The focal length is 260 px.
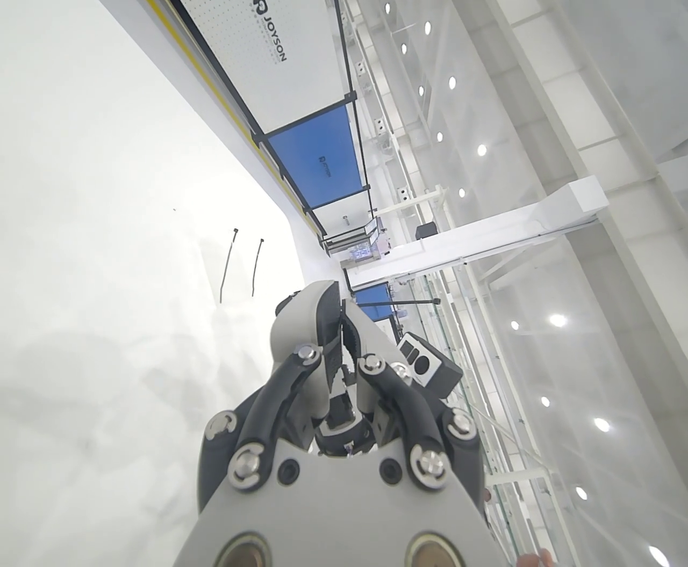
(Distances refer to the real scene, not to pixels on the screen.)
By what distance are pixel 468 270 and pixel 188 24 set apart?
15.959 ft

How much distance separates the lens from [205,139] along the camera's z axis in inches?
15.08

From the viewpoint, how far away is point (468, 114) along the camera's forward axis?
386.2cm

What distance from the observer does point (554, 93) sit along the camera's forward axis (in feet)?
8.254

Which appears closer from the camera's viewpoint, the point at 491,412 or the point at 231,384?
the point at 231,384

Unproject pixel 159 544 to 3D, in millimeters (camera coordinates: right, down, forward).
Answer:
(-128, 173, 163)

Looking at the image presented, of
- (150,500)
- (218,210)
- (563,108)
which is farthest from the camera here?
(563,108)

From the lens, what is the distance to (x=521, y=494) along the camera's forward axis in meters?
4.248

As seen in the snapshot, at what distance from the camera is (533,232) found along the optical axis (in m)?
2.986

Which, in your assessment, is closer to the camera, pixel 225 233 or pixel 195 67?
pixel 225 233

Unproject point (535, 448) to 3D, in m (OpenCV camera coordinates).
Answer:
(3.399, 2.580, 4.124)

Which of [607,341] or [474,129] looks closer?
[607,341]

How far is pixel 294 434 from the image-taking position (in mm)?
82

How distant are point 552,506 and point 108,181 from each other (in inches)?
245.99

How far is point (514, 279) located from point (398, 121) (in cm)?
383.2

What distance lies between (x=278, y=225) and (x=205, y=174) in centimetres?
26.3

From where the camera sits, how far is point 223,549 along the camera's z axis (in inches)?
1.88

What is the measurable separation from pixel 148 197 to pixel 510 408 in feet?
19.022

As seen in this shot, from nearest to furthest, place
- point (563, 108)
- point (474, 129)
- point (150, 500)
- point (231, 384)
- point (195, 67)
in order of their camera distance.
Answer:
point (150, 500), point (231, 384), point (195, 67), point (563, 108), point (474, 129)

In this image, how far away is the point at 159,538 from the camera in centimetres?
16.5

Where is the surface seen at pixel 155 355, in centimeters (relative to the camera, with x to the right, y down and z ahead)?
(-16.0, 4.9, 20.8)

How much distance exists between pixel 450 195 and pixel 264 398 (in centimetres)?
543.7

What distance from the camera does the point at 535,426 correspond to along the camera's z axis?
409.1 centimetres
